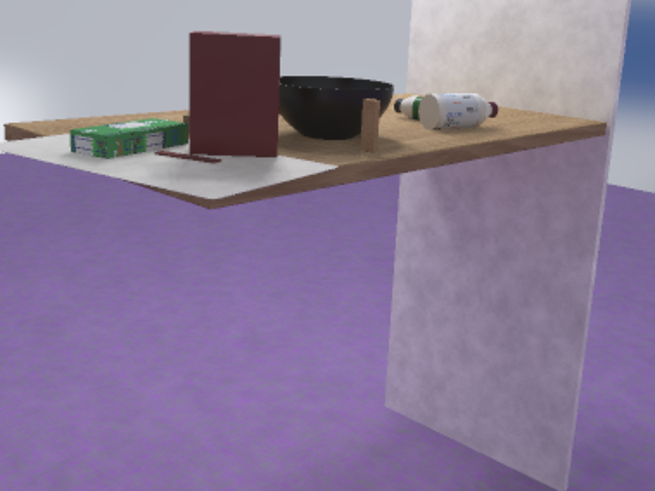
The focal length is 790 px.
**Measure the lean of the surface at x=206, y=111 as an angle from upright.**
About 0 deg.

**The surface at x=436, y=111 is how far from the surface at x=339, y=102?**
About 279 millimetres.

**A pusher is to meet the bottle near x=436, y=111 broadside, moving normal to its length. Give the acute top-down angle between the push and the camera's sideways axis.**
About 60 deg.

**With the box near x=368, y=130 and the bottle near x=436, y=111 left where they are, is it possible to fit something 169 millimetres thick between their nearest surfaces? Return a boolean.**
True

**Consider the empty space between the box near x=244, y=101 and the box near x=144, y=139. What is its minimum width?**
About 16 millimetres.

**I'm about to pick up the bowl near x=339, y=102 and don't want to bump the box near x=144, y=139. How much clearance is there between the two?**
About 159 millimetres.

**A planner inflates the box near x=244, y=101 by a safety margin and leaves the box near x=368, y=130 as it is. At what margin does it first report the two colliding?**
About 129 millimetres.

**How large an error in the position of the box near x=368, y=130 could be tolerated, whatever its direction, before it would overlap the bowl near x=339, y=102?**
About 28 millimetres.

